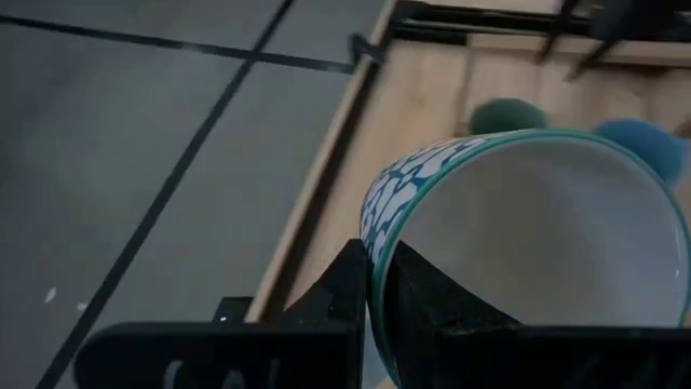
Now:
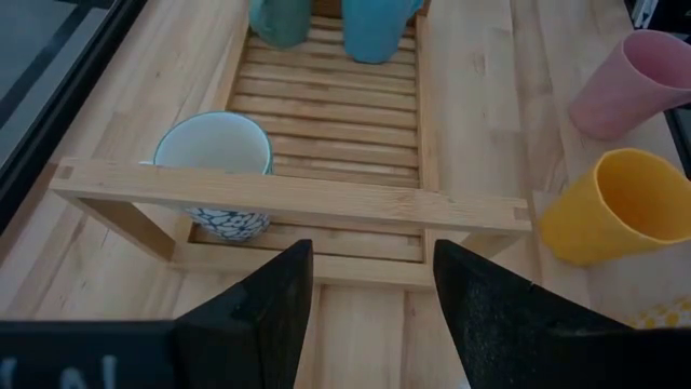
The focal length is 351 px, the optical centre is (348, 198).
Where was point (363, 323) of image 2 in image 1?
out of view
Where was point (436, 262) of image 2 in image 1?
on the gripper
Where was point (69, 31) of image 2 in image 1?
[238, 84]
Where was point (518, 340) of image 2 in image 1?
on the gripper
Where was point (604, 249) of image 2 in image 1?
out of view
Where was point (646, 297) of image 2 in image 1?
out of view
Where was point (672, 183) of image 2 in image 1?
out of view
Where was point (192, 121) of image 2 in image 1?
hidden
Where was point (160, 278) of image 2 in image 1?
out of view
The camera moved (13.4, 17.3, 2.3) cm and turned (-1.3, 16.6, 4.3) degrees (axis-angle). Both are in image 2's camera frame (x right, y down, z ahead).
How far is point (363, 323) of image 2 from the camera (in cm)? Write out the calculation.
In image 1: out of view, so can't triangulate
Depth ≈ 32.0 cm
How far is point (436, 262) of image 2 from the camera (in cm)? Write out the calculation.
In image 1: it moves with the camera, so can't triangulate
Depth ≈ 10.5 cm
